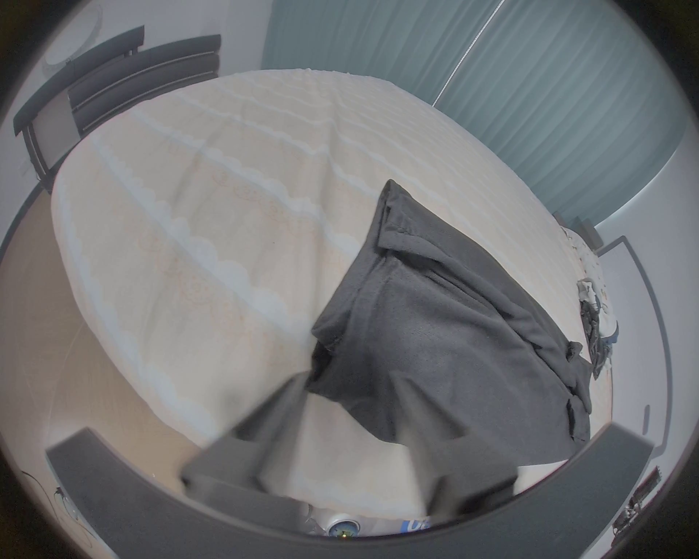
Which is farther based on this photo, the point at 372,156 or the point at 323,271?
the point at 372,156

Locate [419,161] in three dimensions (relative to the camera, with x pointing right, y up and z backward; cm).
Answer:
(11.5, 19.3, -26.3)

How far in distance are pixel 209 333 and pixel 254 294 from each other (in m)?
0.033

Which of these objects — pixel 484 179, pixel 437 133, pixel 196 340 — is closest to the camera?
pixel 196 340

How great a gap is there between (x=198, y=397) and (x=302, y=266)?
0.095m

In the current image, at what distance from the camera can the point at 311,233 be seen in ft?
0.437

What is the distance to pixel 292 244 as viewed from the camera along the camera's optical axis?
12.5cm

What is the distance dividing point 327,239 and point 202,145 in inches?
6.75

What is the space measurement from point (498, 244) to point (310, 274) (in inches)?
11.42

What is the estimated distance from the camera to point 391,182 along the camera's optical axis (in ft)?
0.643

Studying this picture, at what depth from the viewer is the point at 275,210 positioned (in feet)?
0.433

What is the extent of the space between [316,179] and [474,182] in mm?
360

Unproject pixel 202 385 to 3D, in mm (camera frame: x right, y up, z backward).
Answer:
(-73, -52, -72)

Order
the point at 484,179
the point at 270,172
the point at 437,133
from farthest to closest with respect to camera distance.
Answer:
the point at 437,133
the point at 484,179
the point at 270,172

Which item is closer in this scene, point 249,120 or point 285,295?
point 285,295

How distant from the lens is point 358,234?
0.152 meters

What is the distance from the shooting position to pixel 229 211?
11.8 centimetres

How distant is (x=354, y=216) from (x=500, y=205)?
1.284 ft

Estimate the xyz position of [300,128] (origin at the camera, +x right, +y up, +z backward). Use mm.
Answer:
(-62, 196, -199)

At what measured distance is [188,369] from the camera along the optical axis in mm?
72

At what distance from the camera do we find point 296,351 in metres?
0.095

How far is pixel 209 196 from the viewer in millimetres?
117

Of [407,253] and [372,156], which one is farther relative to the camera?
[372,156]
